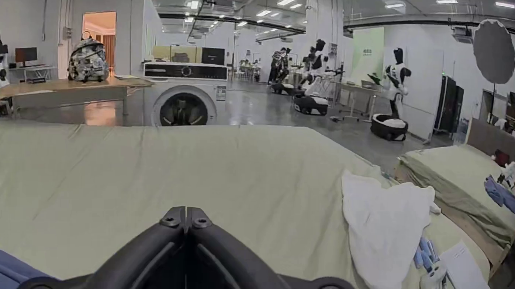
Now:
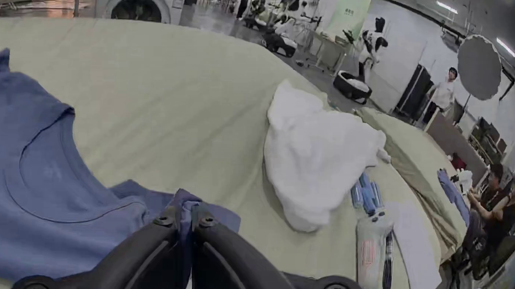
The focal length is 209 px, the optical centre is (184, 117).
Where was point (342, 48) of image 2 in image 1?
[370, 90]
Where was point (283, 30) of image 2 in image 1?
[312, 90]
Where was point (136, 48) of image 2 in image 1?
[215, 168]
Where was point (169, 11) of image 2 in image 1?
[214, 104]
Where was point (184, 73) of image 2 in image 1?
[267, 190]
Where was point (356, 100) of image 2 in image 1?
[395, 139]
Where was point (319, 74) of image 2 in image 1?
[355, 124]
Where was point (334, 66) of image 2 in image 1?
[367, 110]
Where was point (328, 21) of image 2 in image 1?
[350, 68]
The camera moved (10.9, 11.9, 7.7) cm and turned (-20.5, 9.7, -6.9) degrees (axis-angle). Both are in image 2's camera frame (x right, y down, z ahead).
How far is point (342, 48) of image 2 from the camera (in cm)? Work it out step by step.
Same point in image 1: (370, 90)
Lens distortion: too large to triangulate
Depth ≈ 341.4 cm
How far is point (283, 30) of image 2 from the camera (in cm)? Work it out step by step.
Same point in image 1: (312, 90)
Lens distortion: too large to triangulate
Depth ≈ 373.8 cm
